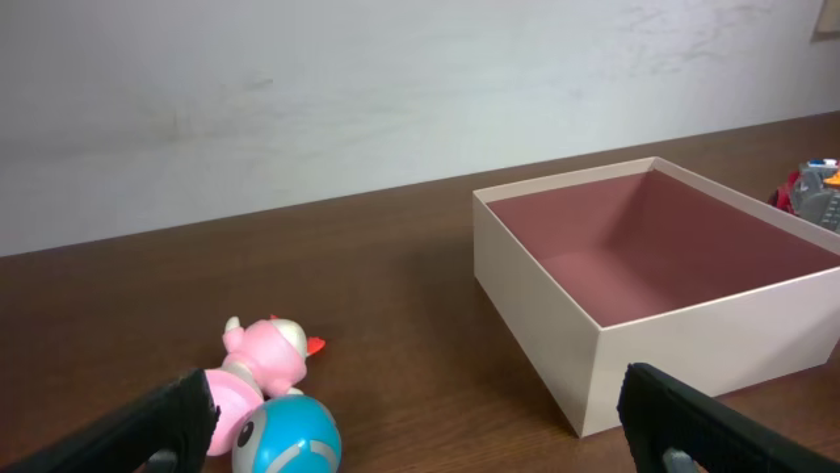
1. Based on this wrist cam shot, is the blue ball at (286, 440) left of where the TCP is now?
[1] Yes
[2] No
[1]
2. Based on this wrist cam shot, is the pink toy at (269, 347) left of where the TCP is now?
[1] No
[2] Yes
[2]
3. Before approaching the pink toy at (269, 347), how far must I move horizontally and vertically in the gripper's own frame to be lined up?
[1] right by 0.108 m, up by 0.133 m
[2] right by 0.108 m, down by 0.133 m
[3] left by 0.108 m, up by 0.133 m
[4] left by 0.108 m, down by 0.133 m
[4]
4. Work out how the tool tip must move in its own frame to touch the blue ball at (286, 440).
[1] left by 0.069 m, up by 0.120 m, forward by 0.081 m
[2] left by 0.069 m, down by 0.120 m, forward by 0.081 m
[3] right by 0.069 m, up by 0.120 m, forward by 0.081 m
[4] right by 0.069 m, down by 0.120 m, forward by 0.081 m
[2]
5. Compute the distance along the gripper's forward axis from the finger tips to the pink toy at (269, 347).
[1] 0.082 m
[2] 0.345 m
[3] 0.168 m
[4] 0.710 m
[3]
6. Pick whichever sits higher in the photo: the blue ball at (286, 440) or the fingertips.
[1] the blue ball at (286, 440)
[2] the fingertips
[2]
